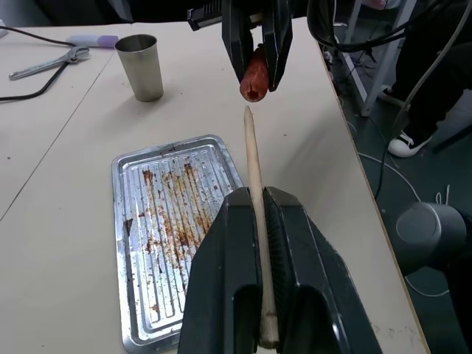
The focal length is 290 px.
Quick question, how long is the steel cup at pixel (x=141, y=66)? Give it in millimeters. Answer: About 94 mm.
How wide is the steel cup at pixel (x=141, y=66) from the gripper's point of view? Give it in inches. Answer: About 1.9 in, judging by the image.
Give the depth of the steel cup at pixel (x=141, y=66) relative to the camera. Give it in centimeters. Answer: About 40.7 cm from the camera.
